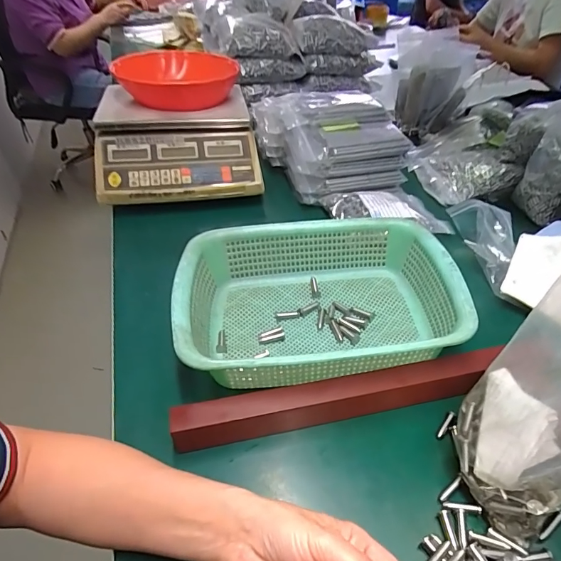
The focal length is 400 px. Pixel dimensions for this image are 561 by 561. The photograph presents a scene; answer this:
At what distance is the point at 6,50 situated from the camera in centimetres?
171.2

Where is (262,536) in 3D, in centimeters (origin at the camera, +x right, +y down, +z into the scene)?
(-1.2, 16.1, 23.1)

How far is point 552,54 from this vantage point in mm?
1219

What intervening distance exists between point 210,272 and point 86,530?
0.953 feet

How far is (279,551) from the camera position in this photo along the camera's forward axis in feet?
0.730

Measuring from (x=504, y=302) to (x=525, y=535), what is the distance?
12.55 inches

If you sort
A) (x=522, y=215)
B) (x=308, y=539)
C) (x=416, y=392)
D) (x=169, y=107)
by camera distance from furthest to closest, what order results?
(x=169, y=107)
(x=522, y=215)
(x=416, y=392)
(x=308, y=539)

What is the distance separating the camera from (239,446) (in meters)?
0.361

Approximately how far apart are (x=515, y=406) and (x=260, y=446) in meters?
0.223

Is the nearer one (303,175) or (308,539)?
(308,539)

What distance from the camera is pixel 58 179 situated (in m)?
2.249

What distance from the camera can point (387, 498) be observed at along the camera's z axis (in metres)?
0.311

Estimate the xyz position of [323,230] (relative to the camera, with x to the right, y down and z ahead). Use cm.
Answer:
(5.6, -6.0, 50.7)

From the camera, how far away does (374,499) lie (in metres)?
0.311

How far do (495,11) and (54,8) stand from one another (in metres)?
1.512

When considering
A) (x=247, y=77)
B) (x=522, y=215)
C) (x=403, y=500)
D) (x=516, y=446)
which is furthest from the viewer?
(x=247, y=77)

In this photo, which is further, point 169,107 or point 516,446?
point 169,107

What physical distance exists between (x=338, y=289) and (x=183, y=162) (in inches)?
13.59

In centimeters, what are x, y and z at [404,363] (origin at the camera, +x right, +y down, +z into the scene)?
(12.6, 8.5, 38.1)

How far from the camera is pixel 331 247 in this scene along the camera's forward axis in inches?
20.40

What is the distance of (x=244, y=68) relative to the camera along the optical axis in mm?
926

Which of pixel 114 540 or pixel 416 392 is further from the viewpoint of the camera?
pixel 416 392

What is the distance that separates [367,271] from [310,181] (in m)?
0.217
